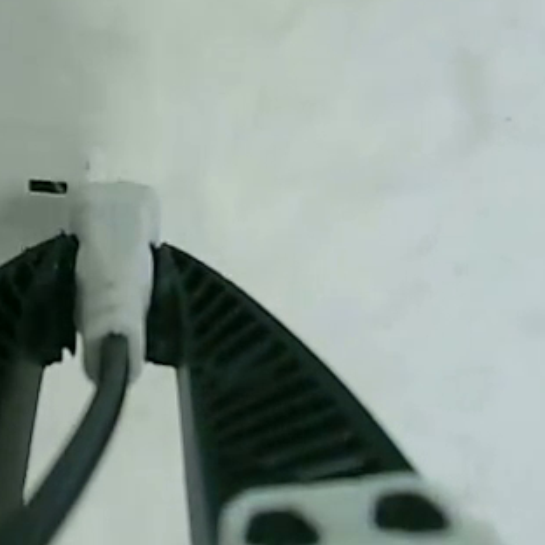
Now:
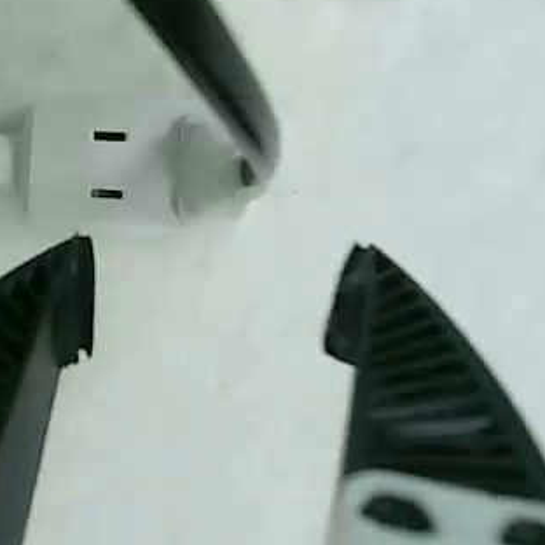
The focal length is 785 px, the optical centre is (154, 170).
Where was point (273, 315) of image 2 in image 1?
[453, 249]
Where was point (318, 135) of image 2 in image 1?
[540, 62]
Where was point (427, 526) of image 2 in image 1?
on the gripper
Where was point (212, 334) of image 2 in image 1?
[383, 257]
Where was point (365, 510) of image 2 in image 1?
on the gripper
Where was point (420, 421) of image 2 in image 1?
on the gripper
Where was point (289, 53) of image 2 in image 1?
out of view
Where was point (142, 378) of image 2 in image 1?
[298, 289]
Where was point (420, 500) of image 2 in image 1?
on the gripper
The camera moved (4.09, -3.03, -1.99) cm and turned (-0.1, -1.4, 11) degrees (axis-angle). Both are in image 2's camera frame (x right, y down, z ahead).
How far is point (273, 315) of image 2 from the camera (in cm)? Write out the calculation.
Match in image 1: (453, 249)
Lens distortion: small
With the camera's turn undone = (453, 249) rotated by (0.1, 1.4, -11) degrees = (485, 187)
Shift in x = 485 - 273 = 212 px
Pixels from centre = 485 - 154 = 331 px
Depth = (focal length * move right - pixels from centre * move ahead) / shift = (785 * 4.09 - 331 * (-1.99)) / 212 = (3210.65 - (-658.69)) / 212 = 3869.34 / 212 = 18.3 cm
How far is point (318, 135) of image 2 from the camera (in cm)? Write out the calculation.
Match in image 1: (540, 62)
Lens distortion: small
With the camera's turn undone = (540, 62) rotated by (0.1, 1.4, -11) degrees = (536, -15)
Shift in x = 536 - 318 = 218 px
Pixels from centre = 536 - 154 = 382 px
Depth = (focal length * move right - pixels from centre * move ahead) / shift = (785 * 4.09 - 382 * (-1.99)) / 218 = (3210.65 - (-760.18)) / 218 = 3970.83 / 218 = 18.2 cm
